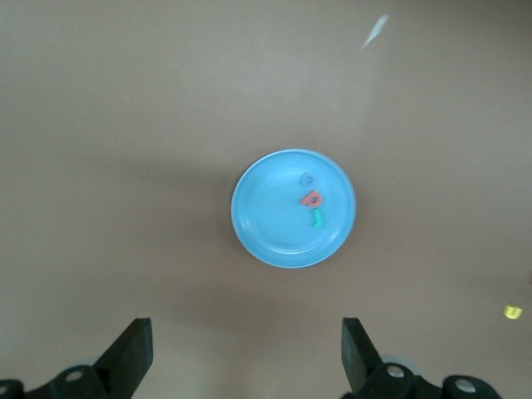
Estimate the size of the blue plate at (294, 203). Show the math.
True size ≈ 19.9 cm
Edges: (231, 209), (355, 209)
Size in pixels = 355 - 231 = 124 px
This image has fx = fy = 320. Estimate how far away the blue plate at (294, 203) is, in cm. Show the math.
Depth = focal length × true size / size in pixels = 320 × 19.9 / 124 = 51.4 cm
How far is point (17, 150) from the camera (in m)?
0.507
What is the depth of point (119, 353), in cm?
11.8
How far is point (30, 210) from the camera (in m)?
0.530
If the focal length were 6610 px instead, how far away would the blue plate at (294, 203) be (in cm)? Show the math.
Depth = focal length × true size / size in pixels = 6610 × 19.9 / 124 = 1060.8 cm
